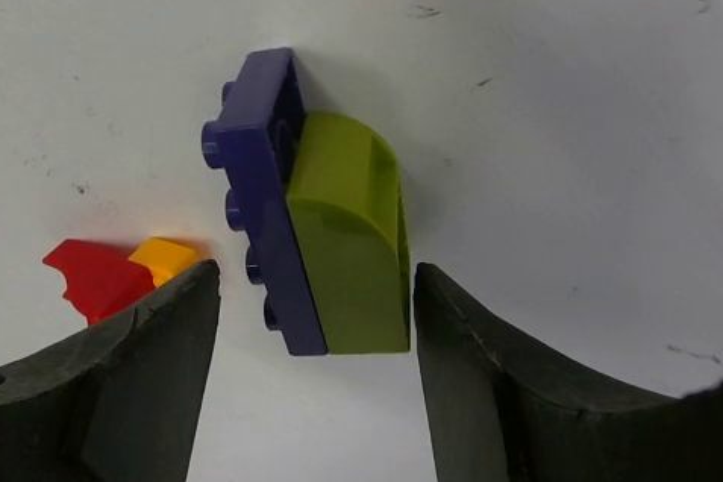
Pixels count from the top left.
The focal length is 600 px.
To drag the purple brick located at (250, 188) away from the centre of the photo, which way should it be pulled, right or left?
Left
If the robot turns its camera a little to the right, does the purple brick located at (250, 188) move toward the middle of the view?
No
